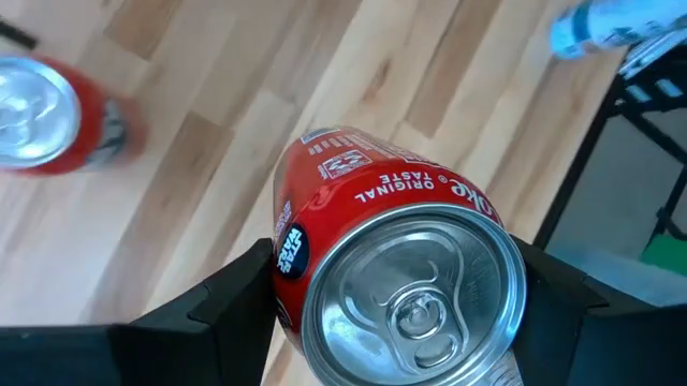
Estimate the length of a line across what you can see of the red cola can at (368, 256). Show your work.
Real size ≈ 5.8 cm
Endpoints: (274, 256), (521, 256)
Size in the image = 521 − 274 = 247 px
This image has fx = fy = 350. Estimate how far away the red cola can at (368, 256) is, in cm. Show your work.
Distance from the camera = focal length × real size ÷ size in the image = 350 × 5.8 ÷ 247 = 8.2 cm
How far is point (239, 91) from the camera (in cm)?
31.4
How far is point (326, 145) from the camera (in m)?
0.12
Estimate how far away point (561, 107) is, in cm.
41.9
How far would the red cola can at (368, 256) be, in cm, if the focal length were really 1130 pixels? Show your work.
Distance from the camera = focal length × real size ÷ size in the image = 1130 × 5.8 ÷ 247 = 26.5 cm
